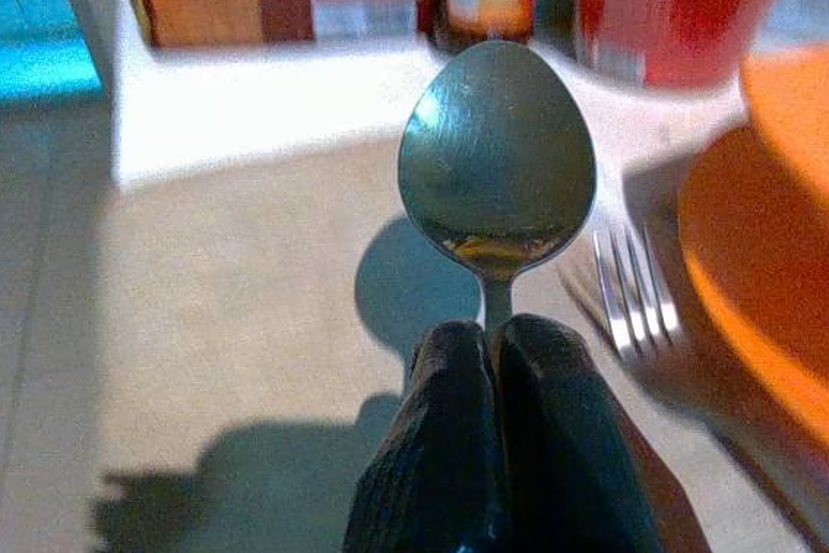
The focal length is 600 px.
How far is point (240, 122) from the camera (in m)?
0.303
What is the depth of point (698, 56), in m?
0.313
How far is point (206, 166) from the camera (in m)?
0.270
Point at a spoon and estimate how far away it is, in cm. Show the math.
Pixel: (494, 160)
Edge pixels: (437, 76), (556, 255)
Size in pixels = sqrt((556 - 437)^2 + (255 - 76)^2) = 215 px
Real size ≈ 5.0 cm
Depth = focal length * real size / size in pixels = 600 * 5.0 / 215 = 14.0 cm
